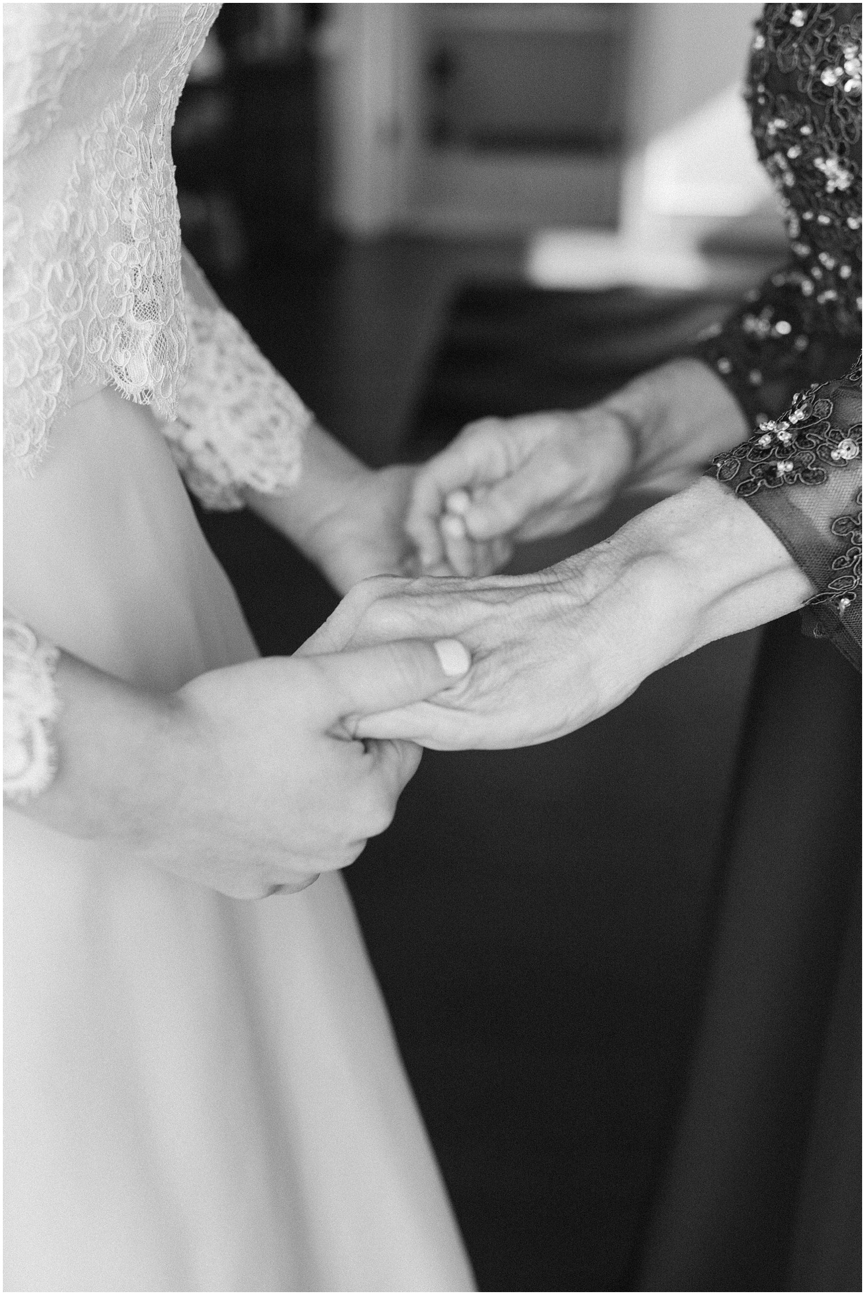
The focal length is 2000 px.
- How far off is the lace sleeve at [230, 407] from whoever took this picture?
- 87.0 centimeters.
